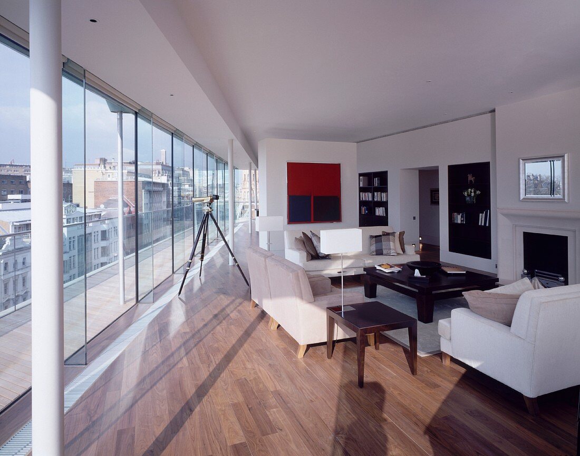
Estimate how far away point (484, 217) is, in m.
7.387
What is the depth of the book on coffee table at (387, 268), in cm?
522.3
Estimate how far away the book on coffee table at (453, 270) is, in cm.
497.7
